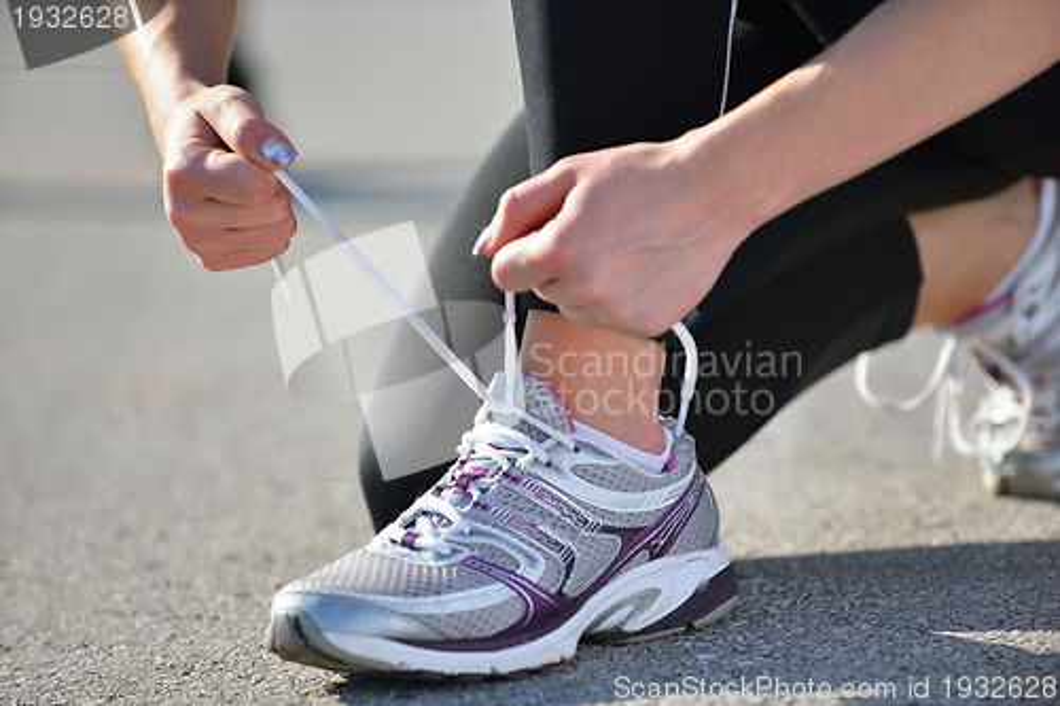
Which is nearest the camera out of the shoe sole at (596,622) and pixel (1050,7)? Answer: pixel (1050,7)
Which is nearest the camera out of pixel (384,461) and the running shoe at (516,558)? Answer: the running shoe at (516,558)
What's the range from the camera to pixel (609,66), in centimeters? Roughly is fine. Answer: 78 cm
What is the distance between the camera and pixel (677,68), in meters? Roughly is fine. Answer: 0.79 m
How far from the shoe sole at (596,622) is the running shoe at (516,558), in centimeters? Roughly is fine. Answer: 6 cm
